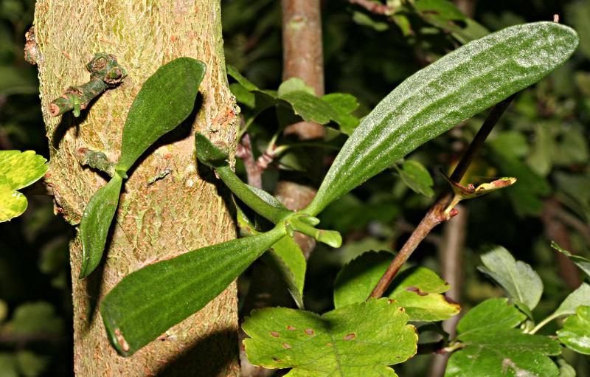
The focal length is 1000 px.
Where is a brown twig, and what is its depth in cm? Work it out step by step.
Pixel: (441, 201)
Edge pixels: (376, 296), (513, 94)
Span in pixels = sqrt((513 - 376)**2 + (296 - 94)**2) = 244 px
True span ~ 5.0 cm
Depth = focal length * true span / span in pixels = 1000 * 5.0 / 244 = 20.5 cm
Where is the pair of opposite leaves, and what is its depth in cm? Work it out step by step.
Pixel: (352, 166)
Edge pixels: (105, 324), (562, 26)
Span in pixels = sqrt((562 - 105)**2 + (324 - 26)**2) = 546 px
True span ~ 10.0 cm
Depth = focal length * true span / span in pixels = 1000 * 10.0 / 546 = 18.3 cm
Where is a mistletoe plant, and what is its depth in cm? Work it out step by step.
Pixel: (353, 166)
Edge pixels: (102, 317), (574, 48)
Span in pixels = sqrt((574 - 102)**2 + (317 - 48)**2) = 543 px
True span ~ 10.0 cm
Depth = focal length * true span / span in pixels = 1000 * 10.0 / 543 = 18.4 cm
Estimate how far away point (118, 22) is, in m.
0.182
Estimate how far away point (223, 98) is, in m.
0.190
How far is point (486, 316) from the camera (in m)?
0.240
